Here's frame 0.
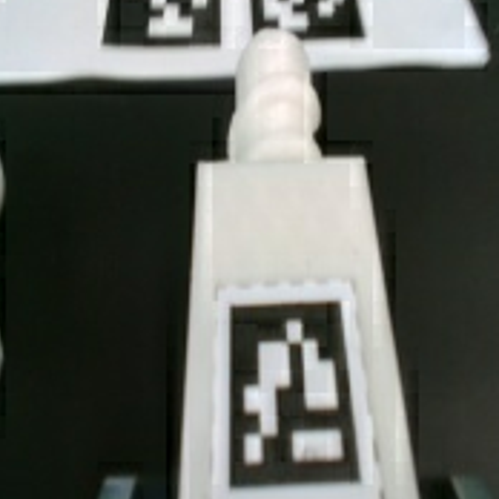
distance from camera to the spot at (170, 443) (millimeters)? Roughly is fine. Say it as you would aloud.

One hundred twenty-one millimetres

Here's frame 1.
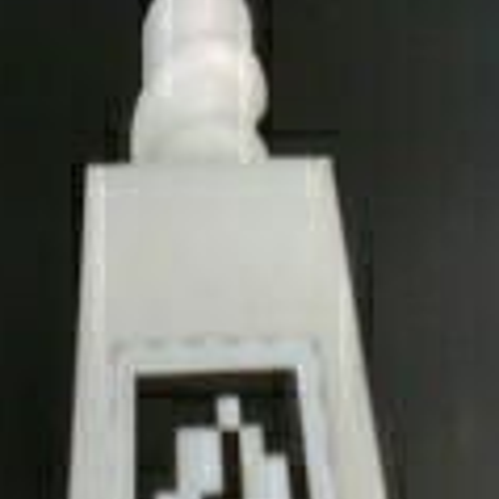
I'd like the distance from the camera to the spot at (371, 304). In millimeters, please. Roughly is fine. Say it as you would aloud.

One hundred eighty-eight millimetres

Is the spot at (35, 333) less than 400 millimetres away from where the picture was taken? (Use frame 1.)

Yes

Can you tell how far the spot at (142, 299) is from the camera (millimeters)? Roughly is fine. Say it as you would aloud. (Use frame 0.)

One hundred forty millimetres

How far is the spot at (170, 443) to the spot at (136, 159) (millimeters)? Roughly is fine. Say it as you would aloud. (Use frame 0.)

Sixty-seven millimetres

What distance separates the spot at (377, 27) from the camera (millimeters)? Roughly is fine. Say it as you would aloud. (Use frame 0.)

One hundred ninety-eight millimetres

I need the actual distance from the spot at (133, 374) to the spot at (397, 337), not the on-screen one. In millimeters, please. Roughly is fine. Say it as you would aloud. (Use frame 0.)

Seventy-seven millimetres

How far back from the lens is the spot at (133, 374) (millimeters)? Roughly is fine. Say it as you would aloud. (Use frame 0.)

One hundred twenty-nine millimetres

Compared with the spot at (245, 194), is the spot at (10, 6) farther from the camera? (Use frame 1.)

Yes

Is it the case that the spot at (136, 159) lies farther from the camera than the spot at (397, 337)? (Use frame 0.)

Yes

